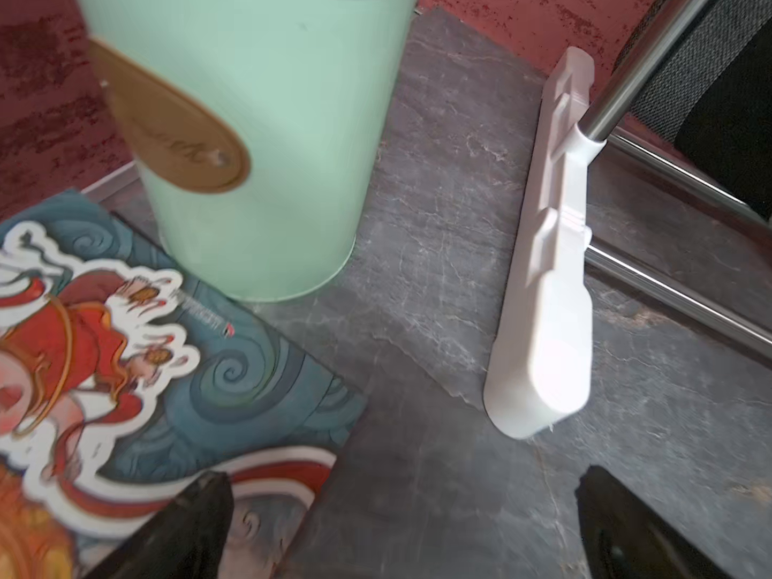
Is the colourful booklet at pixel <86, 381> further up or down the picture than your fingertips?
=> up
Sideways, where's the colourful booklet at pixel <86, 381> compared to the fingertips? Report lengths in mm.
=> 122 millimeters left
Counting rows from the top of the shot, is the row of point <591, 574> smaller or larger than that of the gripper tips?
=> larger
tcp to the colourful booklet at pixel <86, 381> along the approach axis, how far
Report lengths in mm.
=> 45 millimeters
